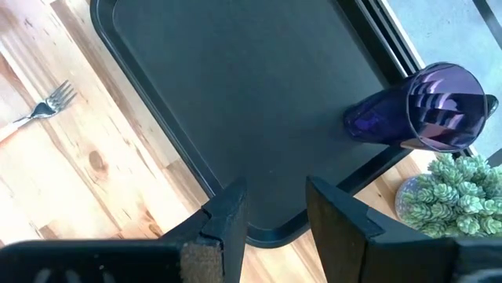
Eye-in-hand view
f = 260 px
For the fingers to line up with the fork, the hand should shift 29.4 cm left.
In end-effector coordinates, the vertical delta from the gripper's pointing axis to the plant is 12.4 cm down.
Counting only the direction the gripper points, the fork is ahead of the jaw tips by 25.4 cm.
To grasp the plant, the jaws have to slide right.
